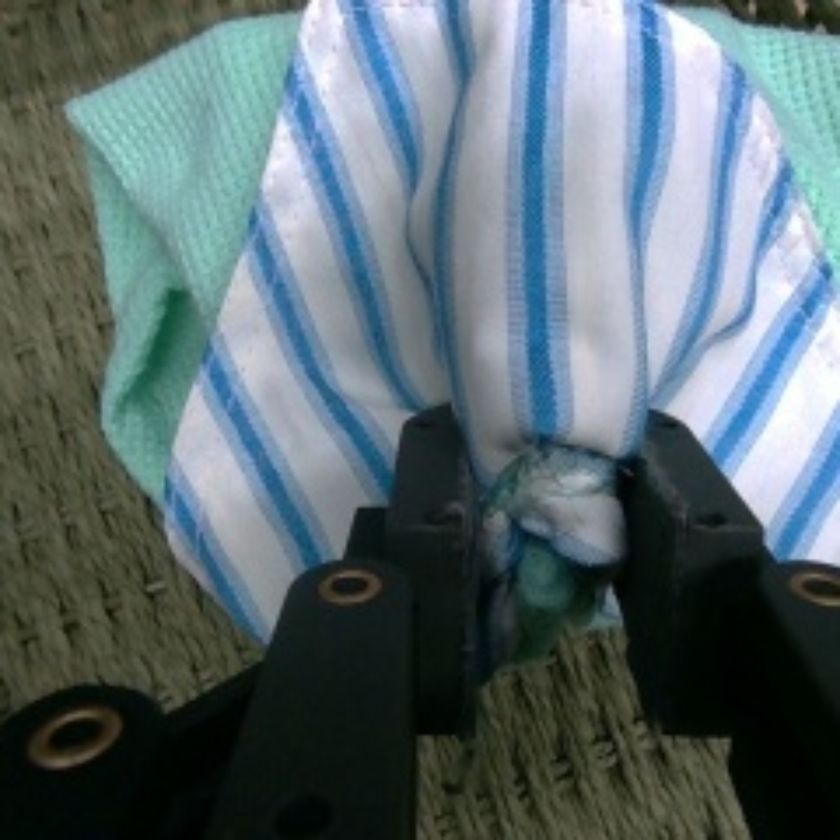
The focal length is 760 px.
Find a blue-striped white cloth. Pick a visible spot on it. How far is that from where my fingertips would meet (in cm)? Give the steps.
Where the fingertips would meet: at (537, 470), depth: about 11.4 cm
Blue-striped white cloth: at (537, 257), depth: about 8.5 cm
Ahead = object depth - fingertip depth = 8.5 - 11.4 = -2.9 cm
Right of the fingertips: about -0.2 cm
Down from the fingertips: about -2.6 cm
Distance = sqrt(ahead^2 + right^2 + down^2) = sqrt((-2.9)^2 + (-0.2)^2 + (-2.6)^2) = 3.9 cm
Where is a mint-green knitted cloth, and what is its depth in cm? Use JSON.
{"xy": [176, 124], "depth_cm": 11.6}
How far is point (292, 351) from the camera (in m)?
0.105
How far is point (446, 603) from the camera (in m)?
0.076
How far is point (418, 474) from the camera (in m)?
0.086
